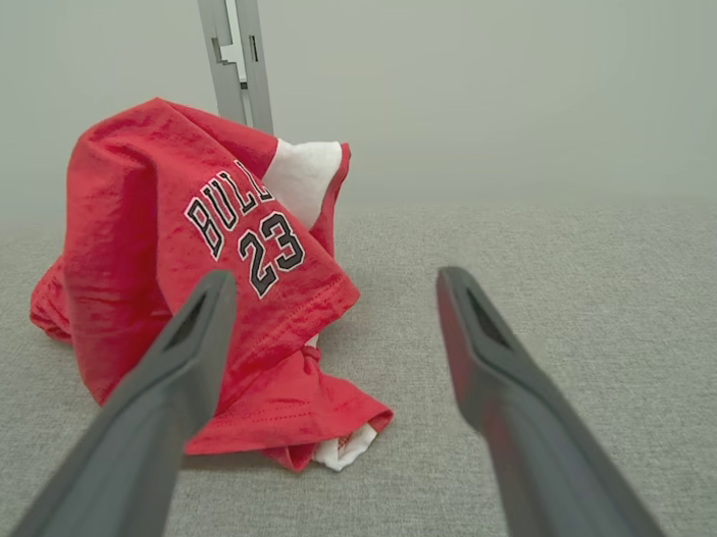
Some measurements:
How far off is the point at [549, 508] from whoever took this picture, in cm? approx. 6.5cm
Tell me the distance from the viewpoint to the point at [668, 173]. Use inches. approx. 30.6in
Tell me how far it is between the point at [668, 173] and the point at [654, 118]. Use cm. approx. 9.4cm
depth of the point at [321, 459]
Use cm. approx. 23.5cm
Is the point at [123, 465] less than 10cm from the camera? yep
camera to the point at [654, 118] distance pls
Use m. approx. 0.734m
